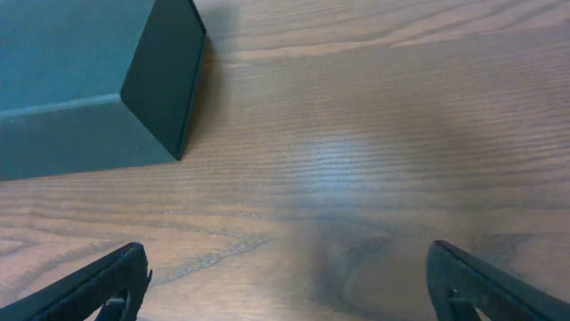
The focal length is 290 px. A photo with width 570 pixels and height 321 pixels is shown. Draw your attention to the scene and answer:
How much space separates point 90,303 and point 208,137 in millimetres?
194

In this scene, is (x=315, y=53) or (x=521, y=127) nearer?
(x=521, y=127)

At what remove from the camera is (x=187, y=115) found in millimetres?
267

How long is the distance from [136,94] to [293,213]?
0.448ft

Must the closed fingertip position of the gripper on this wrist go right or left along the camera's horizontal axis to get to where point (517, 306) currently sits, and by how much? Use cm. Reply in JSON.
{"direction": "right", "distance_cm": 4.9}

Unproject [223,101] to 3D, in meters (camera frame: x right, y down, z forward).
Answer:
(-0.056, -0.055, 0.275)

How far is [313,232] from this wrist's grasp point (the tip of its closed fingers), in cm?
10.0

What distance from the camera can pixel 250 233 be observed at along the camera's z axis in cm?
20.0

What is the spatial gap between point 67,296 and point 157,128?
0.174 meters

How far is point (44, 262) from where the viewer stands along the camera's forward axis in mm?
219

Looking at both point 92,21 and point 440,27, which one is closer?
point 92,21

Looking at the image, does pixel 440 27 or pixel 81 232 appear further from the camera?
pixel 440 27

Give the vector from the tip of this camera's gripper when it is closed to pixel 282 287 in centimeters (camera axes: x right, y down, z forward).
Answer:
(0.0, 4.4, 8.3)

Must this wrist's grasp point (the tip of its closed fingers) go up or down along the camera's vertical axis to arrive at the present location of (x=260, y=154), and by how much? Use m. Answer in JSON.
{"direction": "up", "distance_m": 0.039}

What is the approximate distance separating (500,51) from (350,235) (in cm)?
20.7

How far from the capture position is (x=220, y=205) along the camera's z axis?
21.6 cm

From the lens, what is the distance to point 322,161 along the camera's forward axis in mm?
219

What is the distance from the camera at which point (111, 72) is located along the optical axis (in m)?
0.191

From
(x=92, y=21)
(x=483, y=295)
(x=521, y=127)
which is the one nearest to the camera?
(x=483, y=295)

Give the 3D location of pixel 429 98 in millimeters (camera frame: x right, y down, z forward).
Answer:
(119, -49, 231)

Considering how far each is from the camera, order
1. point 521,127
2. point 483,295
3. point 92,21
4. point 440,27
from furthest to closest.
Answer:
point 440,27 → point 92,21 → point 521,127 → point 483,295

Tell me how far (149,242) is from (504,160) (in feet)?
0.839

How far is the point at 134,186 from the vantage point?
0.241 m

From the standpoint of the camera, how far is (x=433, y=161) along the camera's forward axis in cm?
20.2

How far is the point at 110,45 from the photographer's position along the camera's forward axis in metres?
0.206

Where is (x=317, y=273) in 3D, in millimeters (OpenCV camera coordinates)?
(22, 70, 178)

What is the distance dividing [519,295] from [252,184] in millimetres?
176
